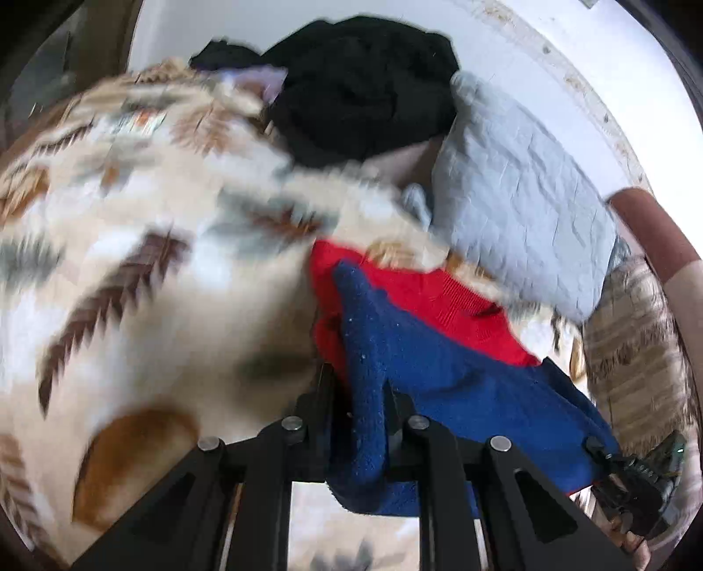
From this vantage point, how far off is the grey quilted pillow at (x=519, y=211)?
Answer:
approx. 38.8 cm
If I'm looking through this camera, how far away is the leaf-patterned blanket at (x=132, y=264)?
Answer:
approx. 19.0 cm
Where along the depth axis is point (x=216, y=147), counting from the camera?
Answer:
approx. 32.4 cm
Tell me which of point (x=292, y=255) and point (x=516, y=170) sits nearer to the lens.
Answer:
point (x=292, y=255)
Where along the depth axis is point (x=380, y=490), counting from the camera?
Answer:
approx. 7.2 cm
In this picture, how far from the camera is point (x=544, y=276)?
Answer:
approx. 43.4 cm
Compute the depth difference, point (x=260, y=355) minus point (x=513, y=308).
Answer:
approx. -22.8 cm
